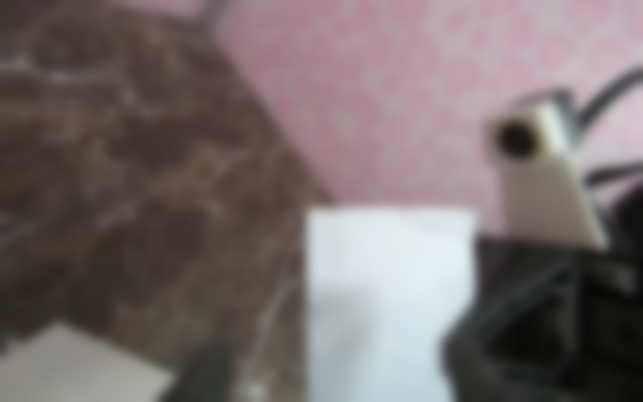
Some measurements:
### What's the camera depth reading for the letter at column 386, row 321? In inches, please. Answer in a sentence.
In camera coordinates, the letter at column 386, row 321 has a depth of 4.5 in.

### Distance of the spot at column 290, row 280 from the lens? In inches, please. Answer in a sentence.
The distance between the lens and the spot at column 290, row 280 is 17.3 in.

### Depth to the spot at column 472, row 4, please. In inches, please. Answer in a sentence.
The spot at column 472, row 4 has a depth from the camera of 20.6 in.

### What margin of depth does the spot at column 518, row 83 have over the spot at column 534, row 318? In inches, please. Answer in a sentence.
In this image, the spot at column 518, row 83 is behind the spot at column 534, row 318 by roughly 15.4 in.

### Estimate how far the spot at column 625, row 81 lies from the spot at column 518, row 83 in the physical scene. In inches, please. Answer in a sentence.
As the crow flies, the spot at column 518, row 83 to the spot at column 625, row 81 is 17.6 in.

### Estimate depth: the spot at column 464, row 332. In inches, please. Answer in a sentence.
The spot at column 464, row 332 sits 5.0 in from the camera.

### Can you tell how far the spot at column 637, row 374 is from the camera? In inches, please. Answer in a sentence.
In camera coordinates, the spot at column 637, row 374 has a depth of 5.2 in.

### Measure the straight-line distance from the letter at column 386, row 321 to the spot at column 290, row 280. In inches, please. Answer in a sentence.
Measured point to point, the letter at column 386, row 321 and the spot at column 290, row 280 are 13.3 in apart.

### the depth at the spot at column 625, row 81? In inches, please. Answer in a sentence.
The spot at column 625, row 81 has a depth from the camera of 6.6 in.

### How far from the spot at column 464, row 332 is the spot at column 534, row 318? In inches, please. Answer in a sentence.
From the spot at column 534, row 318 to the spot at column 464, row 332 it is 2.1 in.

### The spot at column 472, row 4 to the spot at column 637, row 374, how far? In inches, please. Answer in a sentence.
The actual distance between the spot at column 472, row 4 and the spot at column 637, row 374 is close to 23.3 in.

